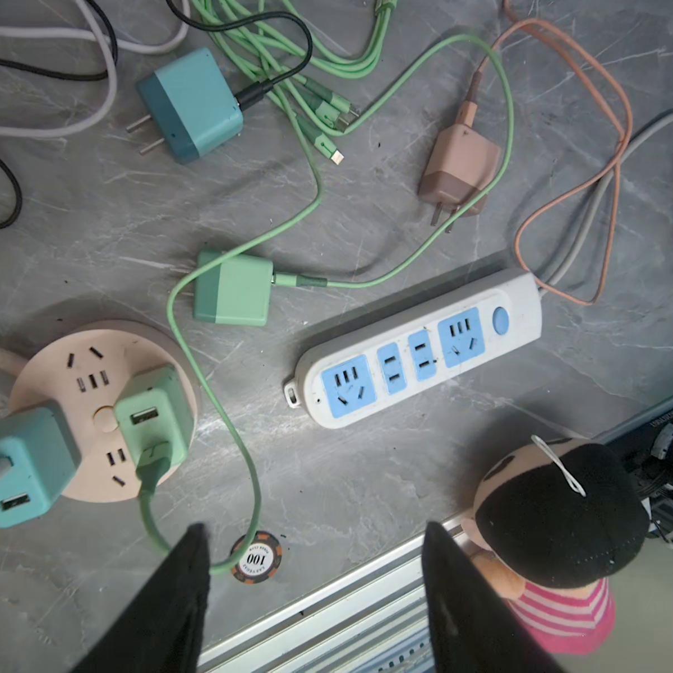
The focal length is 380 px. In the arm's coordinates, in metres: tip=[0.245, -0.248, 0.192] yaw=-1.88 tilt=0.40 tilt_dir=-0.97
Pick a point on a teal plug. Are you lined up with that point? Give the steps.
Teal plug: at (30, 438)
Spot straight below the gripper: (249, 366)
Error right in the picture ≈ -0.108 m
Error up in the picture ≈ -0.010 m
Picture right, in the arm's axes = (cos(yaw), sin(yaw)) = (cos(-1.88), sin(-1.88)) = (-0.304, -0.953)
Picture up, in the arm's axes = (-sin(yaw), cos(yaw)) = (0.953, -0.304)
Move = error right × picture right + error up × picture up = -0.108 × (-0.304, -0.953) + (-0.010) × (0.953, -0.304) = (0.023, 0.106) m
Goal = tip + move = (0.245, -0.248) + (0.023, 0.106) = (0.268, -0.142) m
Distance to move = √(0.023² + 0.106²) = 0.108 m
Lined up (within 0.02 m)? 0.108 ≥ 0.02, so no
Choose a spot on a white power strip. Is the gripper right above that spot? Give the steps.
White power strip: at (400, 356)
Spot straight below the gripper: (249, 366)
Error right in the picture ≈ 0.100 m
Error up in the picture ≈ 0.008 m
Picture right, in the arm's axes = (cos(yaw), sin(yaw)) = (cos(-1.88), sin(-1.88)) = (-0.304, -0.953)
Picture up, in the arm's axes = (-sin(yaw), cos(yaw)) = (0.953, -0.304)
Move = error right × picture right + error up × picture up = 0.100 × (-0.304, -0.953) + 0.008 × (0.953, -0.304) = (-0.023, -0.098) m
Goal = tip + move = (0.245, -0.248) + (-0.023, -0.098) = (0.222, -0.346) m
Distance to move = √((-0.023)² + (-0.098)²) = 0.101 m
Lined up (within 0.02 m)? 0.101 ≥ 0.02, so no
